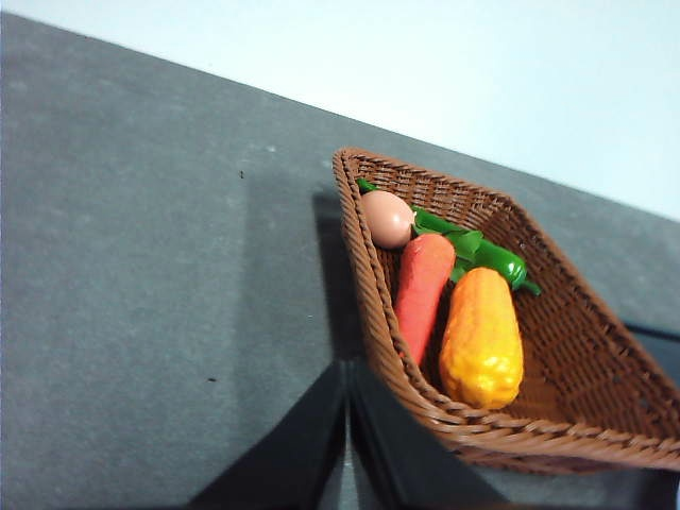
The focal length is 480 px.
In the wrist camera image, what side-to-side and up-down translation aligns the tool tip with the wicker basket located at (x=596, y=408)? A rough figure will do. right 159 mm; down 131 mm
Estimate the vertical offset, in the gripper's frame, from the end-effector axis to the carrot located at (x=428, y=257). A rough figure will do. down 52 mm
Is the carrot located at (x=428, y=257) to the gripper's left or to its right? right
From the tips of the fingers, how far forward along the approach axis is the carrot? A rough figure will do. 221 mm
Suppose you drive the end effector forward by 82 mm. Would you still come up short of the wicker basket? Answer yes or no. yes
